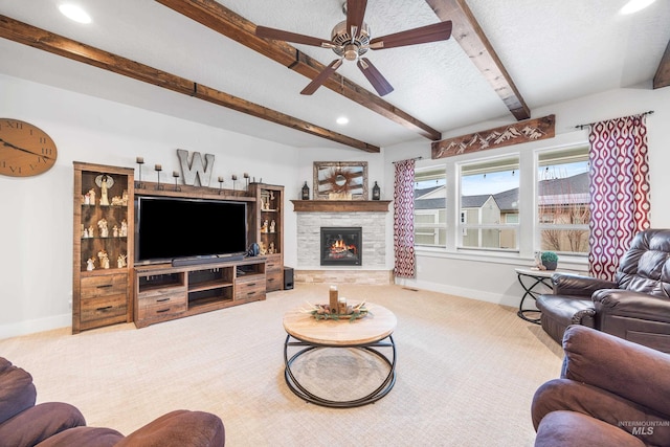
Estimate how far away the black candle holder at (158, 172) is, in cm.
373.8
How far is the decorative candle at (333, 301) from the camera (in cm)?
221.5
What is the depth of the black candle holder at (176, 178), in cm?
382.6
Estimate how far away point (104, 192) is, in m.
3.201
